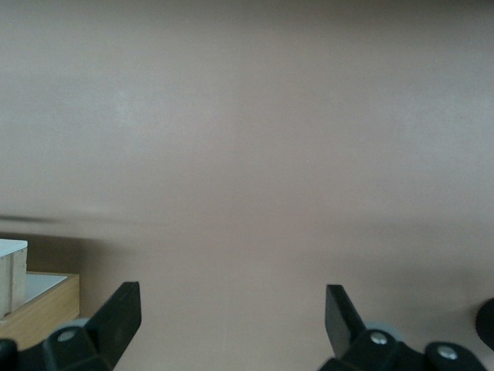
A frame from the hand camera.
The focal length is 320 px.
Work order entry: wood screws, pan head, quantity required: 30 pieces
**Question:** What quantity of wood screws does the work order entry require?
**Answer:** The work order entry requires 30 pieces.

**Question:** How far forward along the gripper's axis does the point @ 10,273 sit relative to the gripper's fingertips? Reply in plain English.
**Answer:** Estimated 248 millimeters.

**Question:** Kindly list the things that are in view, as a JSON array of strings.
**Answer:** ["two black gripper fingers with metallic screws", "light wooden object with pale top surfaces", "plain greyish-beige surface", "dark rounded object at the right edge"]

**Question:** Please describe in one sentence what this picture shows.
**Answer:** The picture shows a plain, pale greyish-beige surface viewed between two black gripper fingers, with part of a light wooden object visible at the left edge.

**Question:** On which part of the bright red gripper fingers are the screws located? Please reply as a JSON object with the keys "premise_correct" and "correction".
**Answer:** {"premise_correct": false, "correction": "The gripper fingers are black, not bright red; round metallic screw heads are visible on their lower parts, near the bottom of the photo."}

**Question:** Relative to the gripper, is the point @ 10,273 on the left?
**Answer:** Yep.

